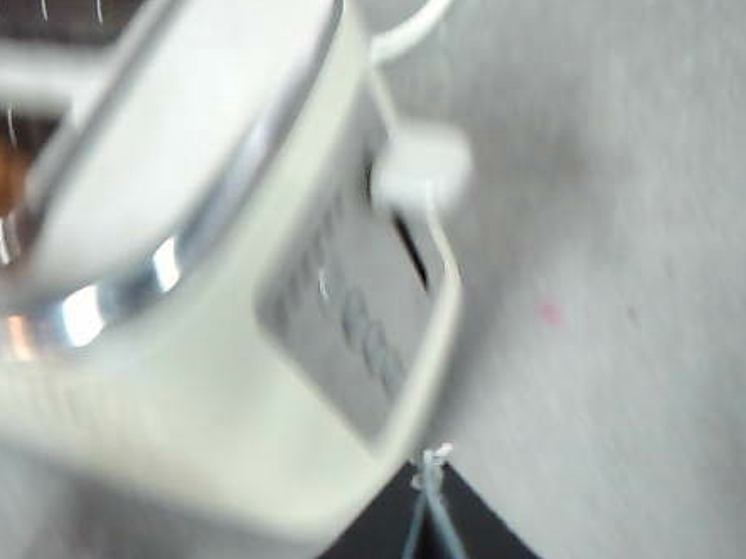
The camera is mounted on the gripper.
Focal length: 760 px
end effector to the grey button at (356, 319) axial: 12.0cm
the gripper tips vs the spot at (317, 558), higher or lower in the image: higher
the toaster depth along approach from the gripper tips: 6.5cm
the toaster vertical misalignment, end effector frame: 0.7cm up
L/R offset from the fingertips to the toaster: 5.9cm left
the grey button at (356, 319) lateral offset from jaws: 2.7cm left
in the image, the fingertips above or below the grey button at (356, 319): below
